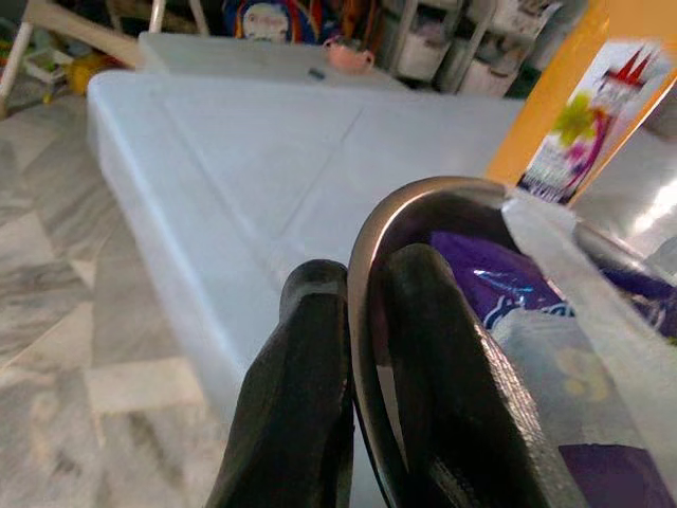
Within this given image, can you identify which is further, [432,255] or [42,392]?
[42,392]

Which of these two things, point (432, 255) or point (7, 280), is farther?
point (7, 280)

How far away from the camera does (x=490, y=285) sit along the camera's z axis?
0.121 m

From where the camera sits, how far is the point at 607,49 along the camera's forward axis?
17.5cm

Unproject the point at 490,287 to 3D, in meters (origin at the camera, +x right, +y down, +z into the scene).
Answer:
(0.044, 0.011, 0.121)

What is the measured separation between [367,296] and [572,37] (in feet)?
0.556

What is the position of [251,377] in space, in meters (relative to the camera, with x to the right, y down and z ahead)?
(-0.013, 0.020, 0.066)

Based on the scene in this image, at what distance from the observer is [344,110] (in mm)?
318

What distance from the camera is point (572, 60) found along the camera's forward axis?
0.607 ft

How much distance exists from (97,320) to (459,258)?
99.2 cm

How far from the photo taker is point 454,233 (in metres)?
0.136

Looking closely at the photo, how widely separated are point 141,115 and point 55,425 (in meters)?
0.779

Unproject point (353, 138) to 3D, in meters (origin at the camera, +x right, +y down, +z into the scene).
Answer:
(0.012, -0.075, 0.289)

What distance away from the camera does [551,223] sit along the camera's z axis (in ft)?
0.500

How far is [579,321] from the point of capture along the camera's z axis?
0.392 ft

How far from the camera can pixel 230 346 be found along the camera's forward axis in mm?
138

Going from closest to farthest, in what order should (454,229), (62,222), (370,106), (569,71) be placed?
(454,229) < (569,71) < (370,106) < (62,222)

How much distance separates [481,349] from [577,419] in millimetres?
49

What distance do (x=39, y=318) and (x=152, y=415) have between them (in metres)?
0.335

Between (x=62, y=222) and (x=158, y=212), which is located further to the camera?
(x=62, y=222)

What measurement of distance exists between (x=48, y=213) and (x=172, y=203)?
45.61 inches

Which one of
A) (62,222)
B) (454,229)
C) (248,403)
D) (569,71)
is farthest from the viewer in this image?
(62,222)

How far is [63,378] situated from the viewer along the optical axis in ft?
2.707
